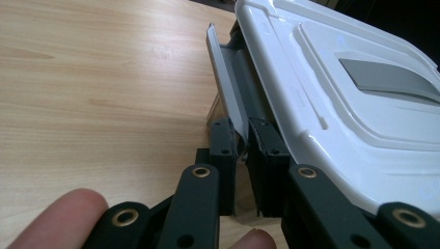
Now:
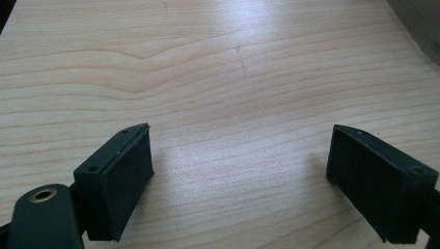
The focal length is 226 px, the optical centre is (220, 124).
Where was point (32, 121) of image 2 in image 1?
out of view
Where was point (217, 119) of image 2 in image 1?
out of view
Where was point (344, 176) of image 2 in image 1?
on the gripper
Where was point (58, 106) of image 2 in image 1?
out of view
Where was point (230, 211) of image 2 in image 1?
out of view
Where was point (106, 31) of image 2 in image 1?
out of view
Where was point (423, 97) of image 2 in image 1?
out of view
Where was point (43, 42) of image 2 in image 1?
out of view
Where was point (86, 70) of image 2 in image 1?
out of view
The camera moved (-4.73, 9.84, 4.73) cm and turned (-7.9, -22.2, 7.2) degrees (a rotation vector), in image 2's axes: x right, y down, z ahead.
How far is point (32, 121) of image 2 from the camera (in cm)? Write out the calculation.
Match in image 1: out of view, so can't triangulate
Depth ≈ 11.4 cm
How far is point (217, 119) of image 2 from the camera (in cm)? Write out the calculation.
Match in image 1: out of view, so can't triangulate
Depth ≈ 11.5 cm
